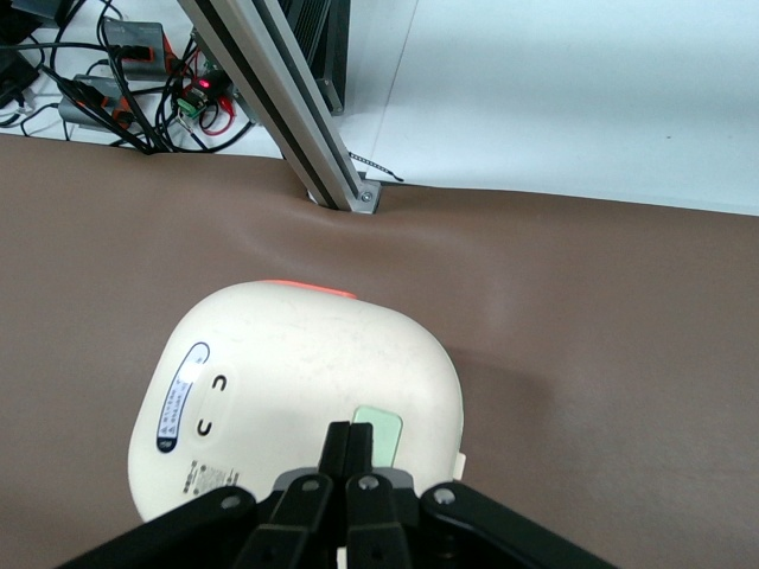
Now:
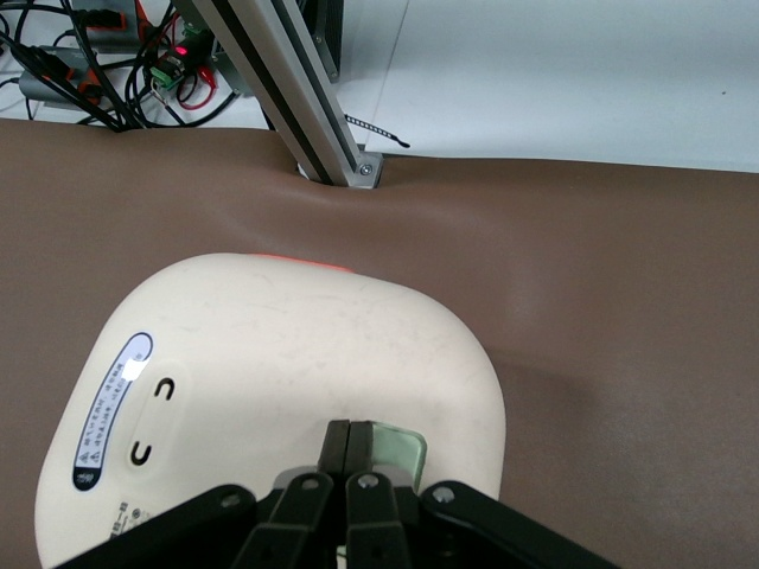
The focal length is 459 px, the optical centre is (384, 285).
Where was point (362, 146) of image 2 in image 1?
[363, 174]
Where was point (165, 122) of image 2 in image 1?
[189, 147]
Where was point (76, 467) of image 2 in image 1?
[158, 437]
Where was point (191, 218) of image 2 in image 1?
[215, 235]
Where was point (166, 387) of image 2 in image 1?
[220, 381]
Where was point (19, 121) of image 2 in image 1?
[57, 141]
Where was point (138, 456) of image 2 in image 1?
[202, 430]
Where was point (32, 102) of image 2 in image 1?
[69, 124]
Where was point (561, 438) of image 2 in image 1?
[522, 424]
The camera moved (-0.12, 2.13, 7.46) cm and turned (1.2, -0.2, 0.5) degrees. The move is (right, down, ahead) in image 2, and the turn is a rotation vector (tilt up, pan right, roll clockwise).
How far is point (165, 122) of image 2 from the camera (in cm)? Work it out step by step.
In image 1: (189, 147)
Lens distortion: small
With the camera's turn undone = (189, 147) rotated by (-1.2, 0.2, -0.5) degrees = (191, 159)
Shift in y = 159 - 122 = 37 px
Pixels from centre = 159 - 285 = -126 px
Depth = (focal length × move down - pixels from centre × move ahead) / shift = (459 × 2.13 - (-126) × 7.46) / 37 = (977.67 - (-939.96)) / 37 = 1917.63 / 37 = 51.8 cm
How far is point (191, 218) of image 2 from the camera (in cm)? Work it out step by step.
In image 1: (215, 235)
Lens distortion: small
With the camera's turn undone = (215, 235) rotated by (-1.2, 0.2, -0.5) degrees = (217, 246)
Shift in y = 246 - 218 = 28 px
Pixels from centre = 246 - 285 = -39 px
Depth = (focal length × move down - pixels from centre × move ahead) / shift = (459 × 2.13 - (-39) × 7.46) / 28 = (977.67 - (-290.94)) / 28 = 1268.61 / 28 = 45.3 cm
